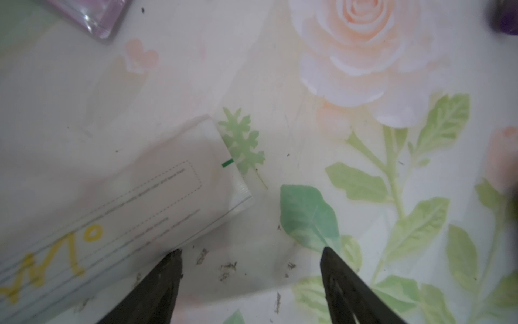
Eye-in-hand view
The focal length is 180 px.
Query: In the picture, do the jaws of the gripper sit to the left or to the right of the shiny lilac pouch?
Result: Right
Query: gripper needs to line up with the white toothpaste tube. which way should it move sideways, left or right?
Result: Left
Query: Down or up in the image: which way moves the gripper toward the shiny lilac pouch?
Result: Up
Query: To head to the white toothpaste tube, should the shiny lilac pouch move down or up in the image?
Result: Down
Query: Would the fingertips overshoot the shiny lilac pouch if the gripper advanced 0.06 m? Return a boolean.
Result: True
